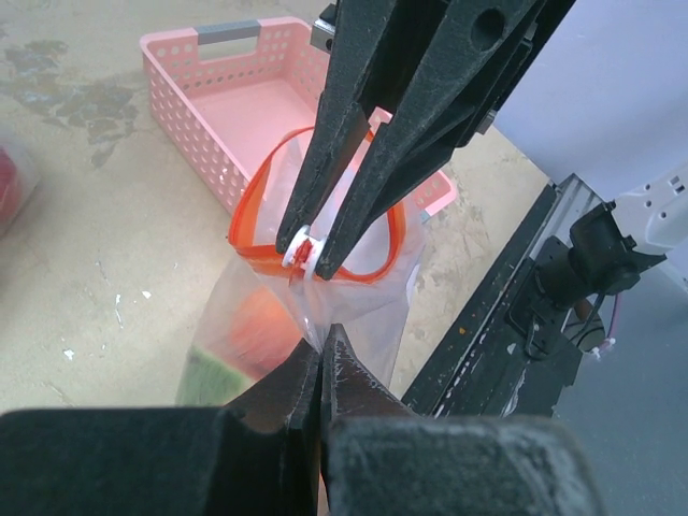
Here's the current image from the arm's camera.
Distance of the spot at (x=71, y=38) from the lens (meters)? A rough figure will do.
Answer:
It's 0.46 m away.
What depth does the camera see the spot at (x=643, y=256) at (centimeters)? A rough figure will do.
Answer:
The depth is 43 cm.
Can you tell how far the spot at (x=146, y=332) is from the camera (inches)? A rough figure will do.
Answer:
Roughly 13 in from the viewpoint.
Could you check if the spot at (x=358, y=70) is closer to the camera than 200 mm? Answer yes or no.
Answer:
yes
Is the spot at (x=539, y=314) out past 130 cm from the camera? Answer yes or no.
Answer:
no
